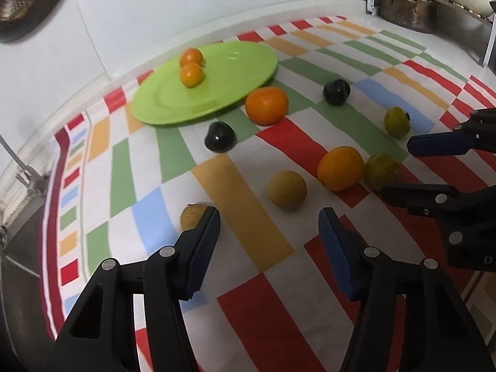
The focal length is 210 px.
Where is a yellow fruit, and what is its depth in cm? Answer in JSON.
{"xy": [341, 166], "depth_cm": 13.9}
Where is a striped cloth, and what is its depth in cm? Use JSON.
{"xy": [270, 308], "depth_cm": 10.6}
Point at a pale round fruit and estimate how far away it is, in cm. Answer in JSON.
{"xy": [193, 212], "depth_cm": 13.3}
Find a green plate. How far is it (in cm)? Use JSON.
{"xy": [236, 68], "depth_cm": 29.1}
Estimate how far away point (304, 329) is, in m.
0.095
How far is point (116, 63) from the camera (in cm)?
28.3
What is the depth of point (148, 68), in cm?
31.7
